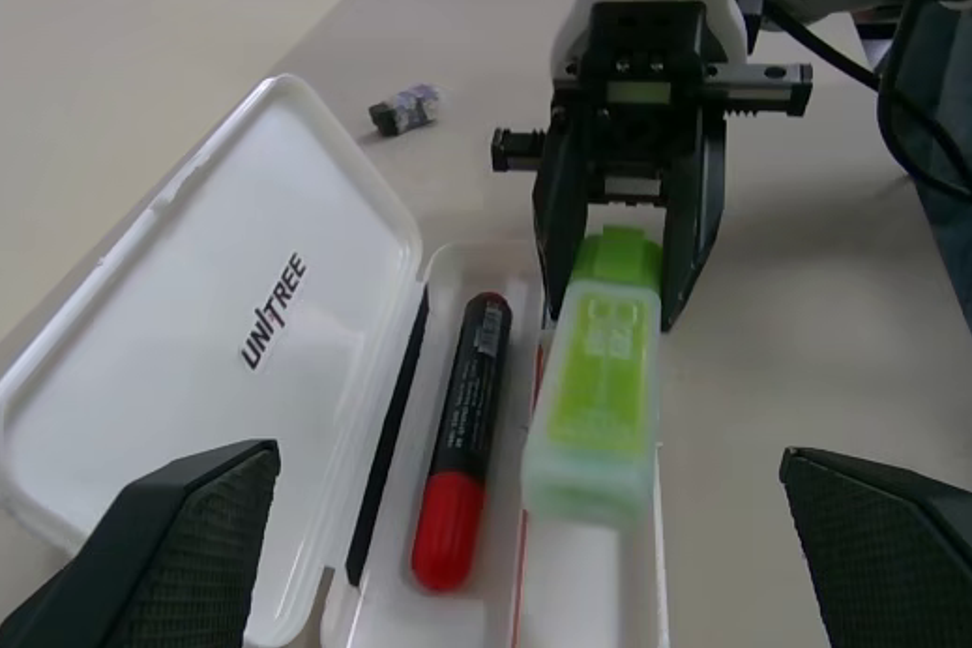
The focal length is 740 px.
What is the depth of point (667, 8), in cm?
22.1
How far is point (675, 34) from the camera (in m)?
0.217
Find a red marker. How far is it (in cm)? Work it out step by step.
Pixel: (452, 508)
Opposite edges: (437, 436), (490, 447)
Size in the image = sqrt((490 - 437)^2 + (447 - 436)^2) = 54 px
Actual size: about 1.7 cm
Depth = focal length * actual size / size in the image = 740 * 1.7 / 54 = 23.3 cm
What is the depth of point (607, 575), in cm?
20.4
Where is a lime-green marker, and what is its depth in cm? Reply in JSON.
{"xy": [589, 448], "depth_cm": 16.2}
